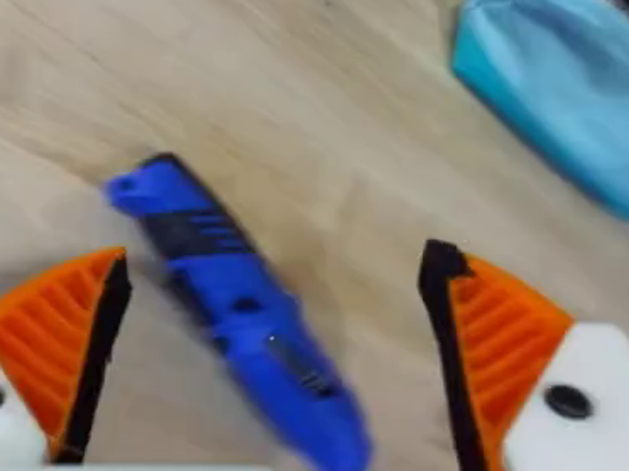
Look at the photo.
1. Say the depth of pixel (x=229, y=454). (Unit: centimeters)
34 centimeters.
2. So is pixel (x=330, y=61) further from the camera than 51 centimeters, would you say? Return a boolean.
False
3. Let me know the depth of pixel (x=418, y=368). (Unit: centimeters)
40 centimeters.
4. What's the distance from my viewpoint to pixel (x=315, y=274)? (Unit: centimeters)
38 centimeters.
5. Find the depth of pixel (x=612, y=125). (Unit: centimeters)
43 centimeters.
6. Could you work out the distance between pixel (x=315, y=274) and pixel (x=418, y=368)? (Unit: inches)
4 inches.
